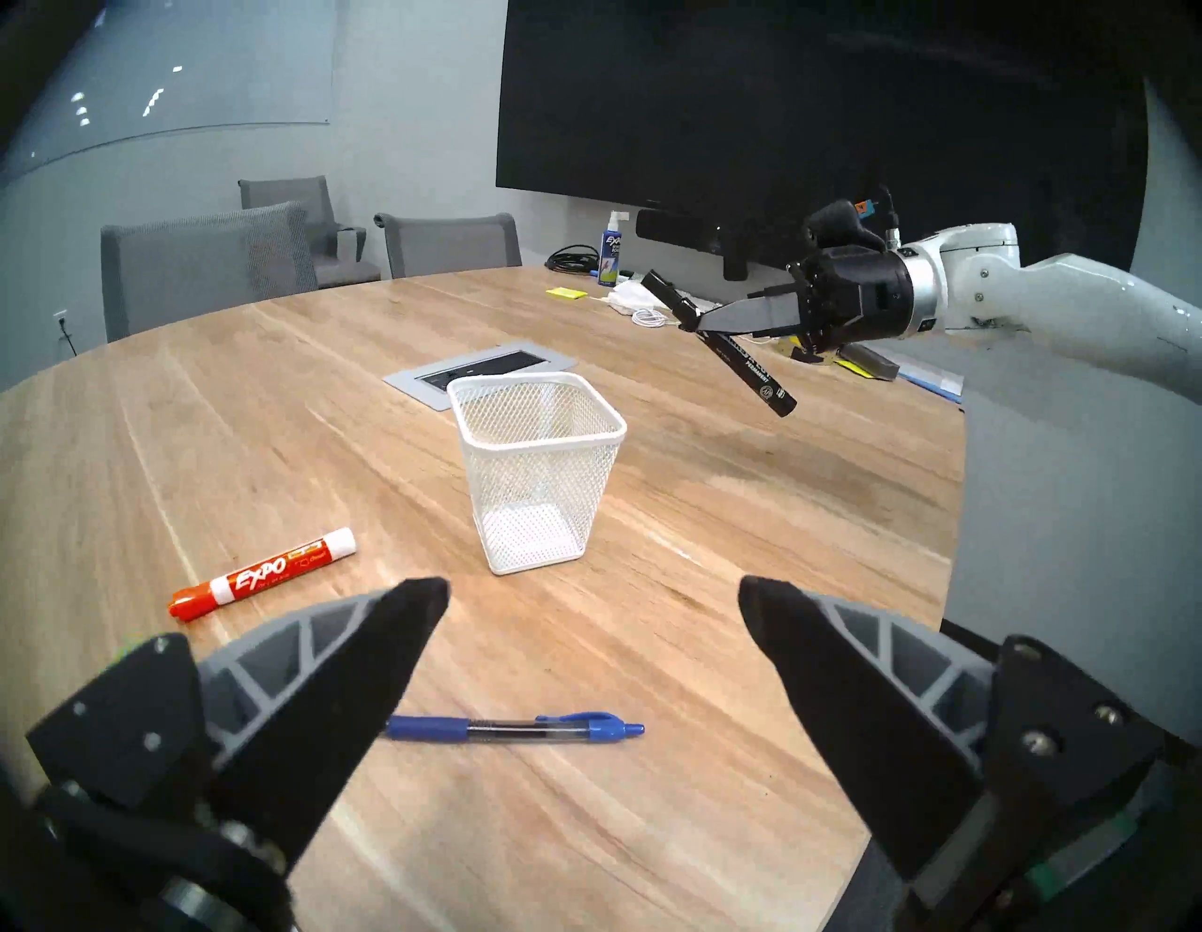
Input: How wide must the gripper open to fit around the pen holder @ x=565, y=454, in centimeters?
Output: 8.9 centimeters
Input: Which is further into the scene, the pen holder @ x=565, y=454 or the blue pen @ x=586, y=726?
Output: the pen holder
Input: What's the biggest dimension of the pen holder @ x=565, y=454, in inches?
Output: 5.3 inches
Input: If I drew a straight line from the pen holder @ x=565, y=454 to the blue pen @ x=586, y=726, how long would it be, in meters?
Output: 0.143 meters
